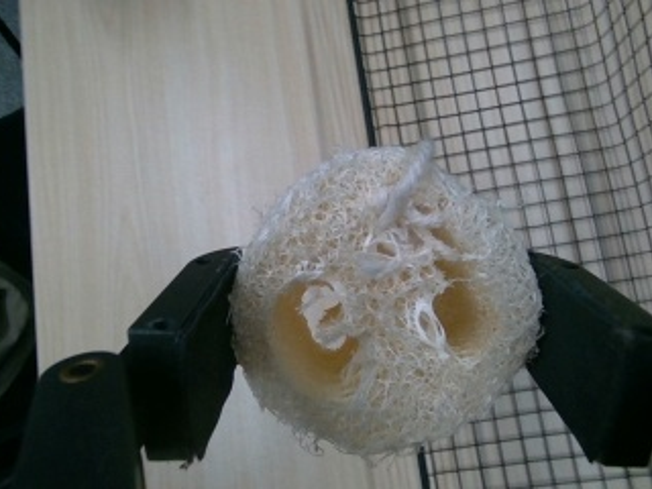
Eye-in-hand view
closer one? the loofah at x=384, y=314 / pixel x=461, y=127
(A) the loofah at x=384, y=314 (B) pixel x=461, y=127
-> A
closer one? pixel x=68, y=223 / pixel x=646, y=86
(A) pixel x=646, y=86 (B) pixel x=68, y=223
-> A
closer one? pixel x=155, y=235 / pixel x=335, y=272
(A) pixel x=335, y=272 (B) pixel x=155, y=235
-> A
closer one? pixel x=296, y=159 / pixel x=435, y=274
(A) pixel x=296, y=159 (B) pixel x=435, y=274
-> B
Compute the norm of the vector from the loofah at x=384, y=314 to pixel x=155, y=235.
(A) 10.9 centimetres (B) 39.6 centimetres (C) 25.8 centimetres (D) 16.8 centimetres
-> C
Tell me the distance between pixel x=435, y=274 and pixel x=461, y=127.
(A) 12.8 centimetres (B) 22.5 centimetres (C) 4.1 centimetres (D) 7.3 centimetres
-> B
